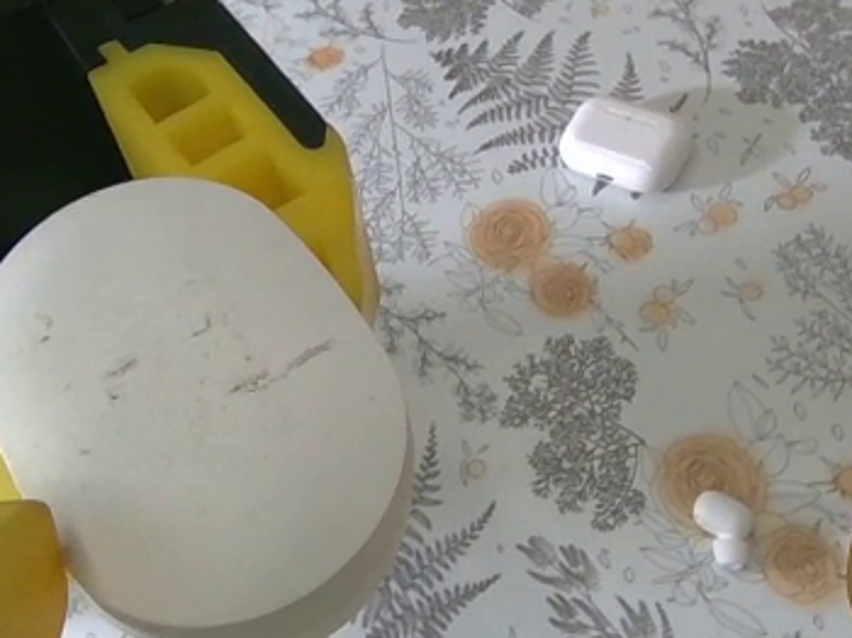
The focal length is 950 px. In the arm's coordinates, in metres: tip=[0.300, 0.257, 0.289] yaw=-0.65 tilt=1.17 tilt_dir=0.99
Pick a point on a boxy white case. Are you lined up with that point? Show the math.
Boxy white case: pixel (617, 142)
Spot straight below the gripper: below the picture
Error right in the picture ≈ 0.040 m
Error up in the picture ≈ 0.276 m
Picture right, in the arm's axes = (cos(yaw), sin(yaw)) = (cos(-0.65), sin(-0.65)) = (0.796, -0.605)
Picture up, in the arm's axes = (-sin(yaw), cos(yaw)) = (0.605, 0.796)
Move = error right × picture right + error up × picture up = 0.040 × (0.796, -0.605) + 0.276 × (0.605, 0.796) = (0.199, 0.195) m
New position = tip + move = (0.300, 0.257) + (0.199, 0.195) = (0.499, 0.452) m
Distance to move = √(0.199² + 0.195²) = 0.279 m
Lined up (within 0.02 m)? 0.279 ≥ 0.02, so no
